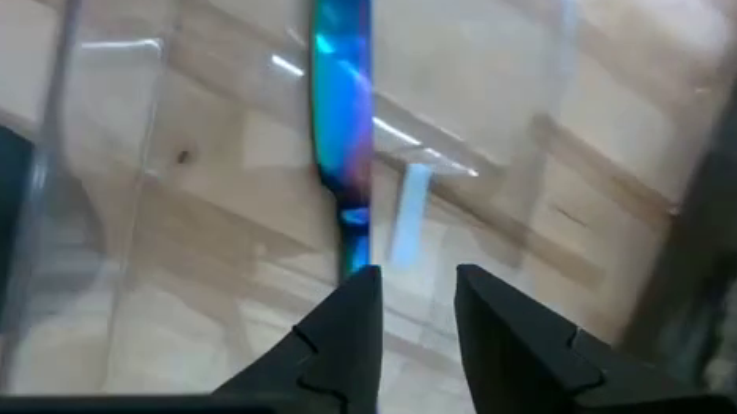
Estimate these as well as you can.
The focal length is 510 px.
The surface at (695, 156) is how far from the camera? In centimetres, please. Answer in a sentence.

The distance between the camera and the surface at (695, 156) comes out to 24 cm.

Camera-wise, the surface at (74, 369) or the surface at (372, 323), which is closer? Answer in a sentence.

The surface at (74, 369) and the surface at (372, 323) differ in depth, and the closer of them is the surface at (372, 323).

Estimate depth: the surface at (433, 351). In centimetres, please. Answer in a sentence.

The distance between the camera and the surface at (433, 351) comes out to 21 cm.

